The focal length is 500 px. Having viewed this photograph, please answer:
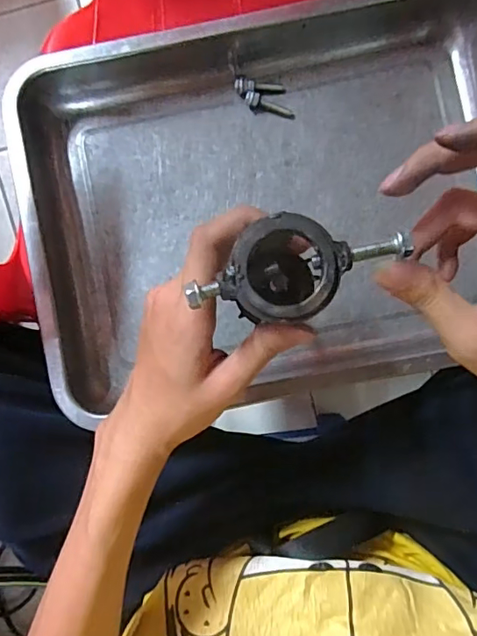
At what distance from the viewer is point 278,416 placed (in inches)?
33.71

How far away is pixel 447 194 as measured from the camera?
0.819ft

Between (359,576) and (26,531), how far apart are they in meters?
0.266

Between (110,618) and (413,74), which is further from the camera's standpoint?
(413,74)

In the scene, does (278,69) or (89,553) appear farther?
(278,69)

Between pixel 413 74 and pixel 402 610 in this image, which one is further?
pixel 413 74

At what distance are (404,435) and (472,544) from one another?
0.367 feet

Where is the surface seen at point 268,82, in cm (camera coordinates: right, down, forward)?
(2.5, -19.8, 43.2)

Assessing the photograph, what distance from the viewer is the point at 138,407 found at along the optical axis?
0.290 metres

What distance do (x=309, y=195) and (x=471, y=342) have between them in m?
0.232

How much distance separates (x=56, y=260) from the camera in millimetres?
393

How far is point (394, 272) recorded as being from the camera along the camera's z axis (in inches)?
8.84

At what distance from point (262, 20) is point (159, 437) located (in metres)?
0.325

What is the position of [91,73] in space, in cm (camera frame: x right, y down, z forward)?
(-12.3, -20.5, 42.6)

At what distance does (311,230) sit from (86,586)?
0.805ft

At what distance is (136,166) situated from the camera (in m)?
0.429

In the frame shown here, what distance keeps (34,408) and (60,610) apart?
15.5 cm

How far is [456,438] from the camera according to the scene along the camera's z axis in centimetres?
37.9

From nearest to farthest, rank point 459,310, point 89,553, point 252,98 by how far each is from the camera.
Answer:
point 459,310
point 89,553
point 252,98

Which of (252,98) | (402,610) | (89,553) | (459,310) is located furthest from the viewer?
(252,98)

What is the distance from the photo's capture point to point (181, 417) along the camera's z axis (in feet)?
0.907

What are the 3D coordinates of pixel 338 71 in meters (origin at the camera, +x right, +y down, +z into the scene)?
(0.084, -0.207, 0.434)

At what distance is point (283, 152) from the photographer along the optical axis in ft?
1.412
